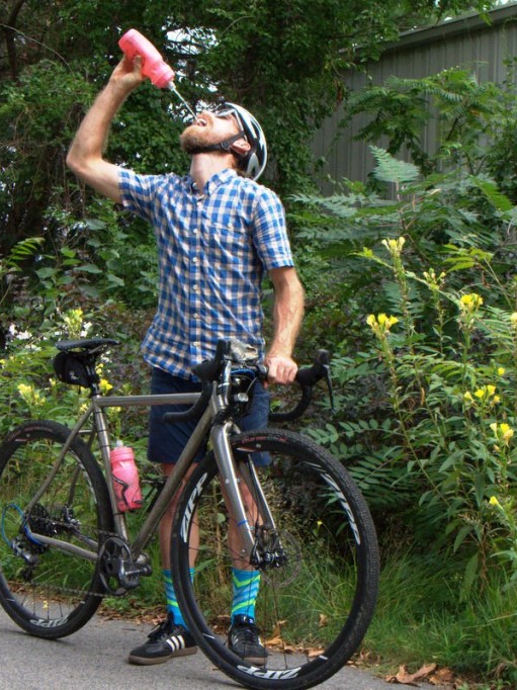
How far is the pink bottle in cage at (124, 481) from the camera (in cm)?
462.9
